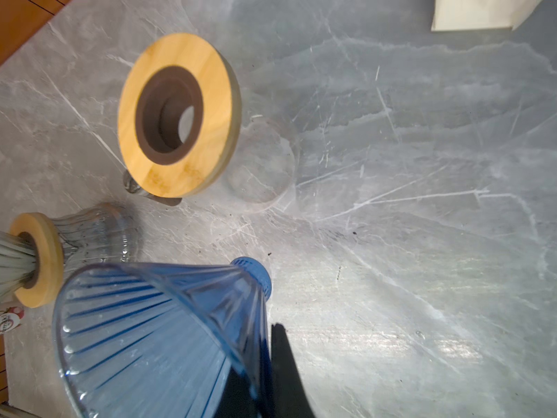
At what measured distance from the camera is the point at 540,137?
0.584ft

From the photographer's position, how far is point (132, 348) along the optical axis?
10.6cm

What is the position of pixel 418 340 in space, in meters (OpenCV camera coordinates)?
(0.121, 0.106, 0.212)

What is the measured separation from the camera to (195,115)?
0.141m

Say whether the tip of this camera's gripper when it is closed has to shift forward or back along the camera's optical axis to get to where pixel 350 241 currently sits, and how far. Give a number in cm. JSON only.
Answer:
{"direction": "forward", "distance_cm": 13.4}

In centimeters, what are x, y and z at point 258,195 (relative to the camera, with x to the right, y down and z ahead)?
(-2.4, -1.4, 26.4)

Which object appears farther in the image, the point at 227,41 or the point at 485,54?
the point at 227,41

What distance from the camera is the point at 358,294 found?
0.228 meters

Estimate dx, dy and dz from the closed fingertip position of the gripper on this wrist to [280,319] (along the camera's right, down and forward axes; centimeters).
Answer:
(0.6, 6.5, 16.3)

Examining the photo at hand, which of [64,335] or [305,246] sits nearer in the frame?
[64,335]

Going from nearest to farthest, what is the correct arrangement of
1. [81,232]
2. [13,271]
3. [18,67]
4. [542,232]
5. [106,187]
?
[542,232], [13,271], [81,232], [106,187], [18,67]

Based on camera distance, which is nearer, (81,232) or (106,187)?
(81,232)

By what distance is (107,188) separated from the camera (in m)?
0.362

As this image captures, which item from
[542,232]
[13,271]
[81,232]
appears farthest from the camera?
[81,232]

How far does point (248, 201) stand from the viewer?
0.269 m

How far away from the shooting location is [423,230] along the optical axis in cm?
20.7

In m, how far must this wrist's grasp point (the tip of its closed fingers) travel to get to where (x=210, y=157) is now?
0.095

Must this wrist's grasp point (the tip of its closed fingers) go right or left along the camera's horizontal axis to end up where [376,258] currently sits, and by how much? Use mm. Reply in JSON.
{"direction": "right", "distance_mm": 95}

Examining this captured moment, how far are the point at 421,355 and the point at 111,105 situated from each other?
493mm

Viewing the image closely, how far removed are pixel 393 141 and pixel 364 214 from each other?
6.6cm

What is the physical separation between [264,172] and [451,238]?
180 mm

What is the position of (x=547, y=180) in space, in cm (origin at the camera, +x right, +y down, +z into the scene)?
(19.4, -1.9, 17.8)

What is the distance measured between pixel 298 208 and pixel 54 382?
0.573 meters

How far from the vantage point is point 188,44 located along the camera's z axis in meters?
0.141

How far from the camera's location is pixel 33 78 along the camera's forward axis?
439mm

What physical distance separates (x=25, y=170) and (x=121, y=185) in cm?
30.4

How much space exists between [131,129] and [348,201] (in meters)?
0.190
